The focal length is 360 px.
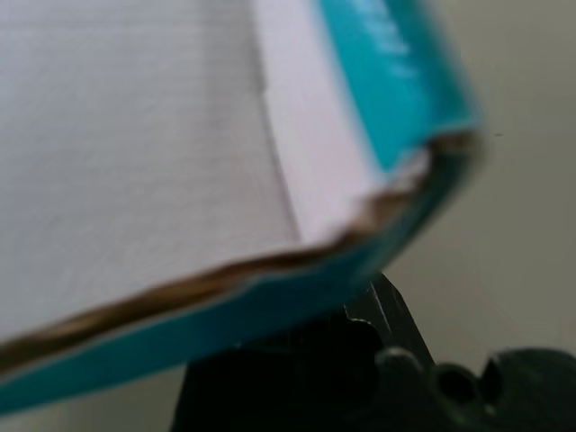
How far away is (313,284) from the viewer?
12.5 centimetres

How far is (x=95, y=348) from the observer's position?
0.371 ft

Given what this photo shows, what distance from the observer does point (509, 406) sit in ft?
0.21

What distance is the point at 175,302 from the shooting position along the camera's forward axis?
11.2cm

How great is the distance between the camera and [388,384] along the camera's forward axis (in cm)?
6.5

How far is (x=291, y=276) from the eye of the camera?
12.3 centimetres

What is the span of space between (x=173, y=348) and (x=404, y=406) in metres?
0.06

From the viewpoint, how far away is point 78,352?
118 mm

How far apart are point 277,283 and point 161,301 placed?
41 mm

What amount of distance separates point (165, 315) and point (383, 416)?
0.06 metres

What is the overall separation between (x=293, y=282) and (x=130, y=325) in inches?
2.06

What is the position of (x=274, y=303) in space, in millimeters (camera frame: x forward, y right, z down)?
(100, -2, 25)

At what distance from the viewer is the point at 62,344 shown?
0.13 m

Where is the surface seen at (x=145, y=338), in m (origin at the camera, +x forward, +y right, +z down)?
(0.098, -0.038, 0.034)

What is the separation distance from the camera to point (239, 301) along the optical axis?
0.317ft

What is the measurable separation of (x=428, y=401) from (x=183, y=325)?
62 millimetres

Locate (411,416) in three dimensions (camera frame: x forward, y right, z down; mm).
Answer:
(63, 23, 36)
